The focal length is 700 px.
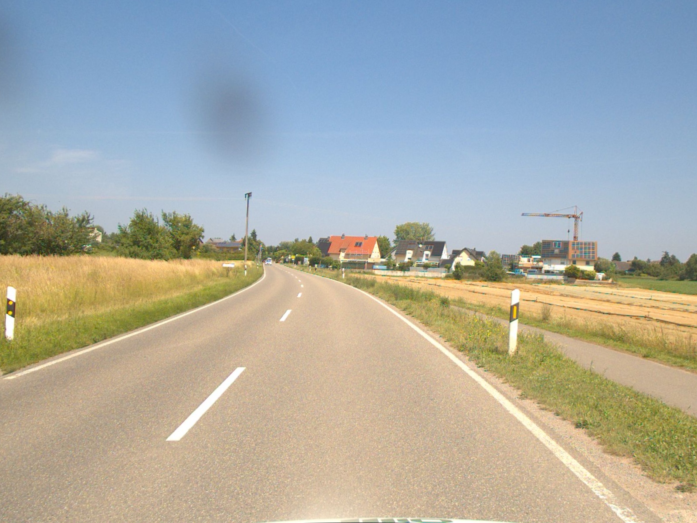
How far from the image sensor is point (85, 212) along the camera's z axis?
183ft

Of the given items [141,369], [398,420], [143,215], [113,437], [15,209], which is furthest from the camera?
[143,215]

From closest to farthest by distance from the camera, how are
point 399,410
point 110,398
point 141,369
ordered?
point 399,410 → point 110,398 → point 141,369

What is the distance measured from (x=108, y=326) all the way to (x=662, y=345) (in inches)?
524

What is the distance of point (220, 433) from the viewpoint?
624 cm

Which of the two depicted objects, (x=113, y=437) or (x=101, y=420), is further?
(x=101, y=420)

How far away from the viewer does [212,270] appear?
62713 mm

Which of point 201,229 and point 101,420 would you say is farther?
point 201,229

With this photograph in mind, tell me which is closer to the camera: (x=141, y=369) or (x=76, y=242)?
(x=141, y=369)

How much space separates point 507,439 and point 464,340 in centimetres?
664

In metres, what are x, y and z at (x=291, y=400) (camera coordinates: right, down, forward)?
(-0.63, 1.47, 7.82)

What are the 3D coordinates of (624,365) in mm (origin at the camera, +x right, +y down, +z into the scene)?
(5317, 1905, 13460)

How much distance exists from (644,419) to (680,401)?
2.97 metres

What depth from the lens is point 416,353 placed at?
11.9 metres

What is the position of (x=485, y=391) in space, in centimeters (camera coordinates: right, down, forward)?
(164, 147, 836)

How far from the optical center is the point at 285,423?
6754 mm

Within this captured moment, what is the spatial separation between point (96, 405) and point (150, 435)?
1488 mm

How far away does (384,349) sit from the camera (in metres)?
12.3

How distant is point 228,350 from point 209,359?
122cm

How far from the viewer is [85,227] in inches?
2178

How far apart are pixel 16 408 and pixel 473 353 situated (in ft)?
22.6

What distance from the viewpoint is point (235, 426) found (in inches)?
264

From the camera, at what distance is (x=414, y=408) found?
745 cm
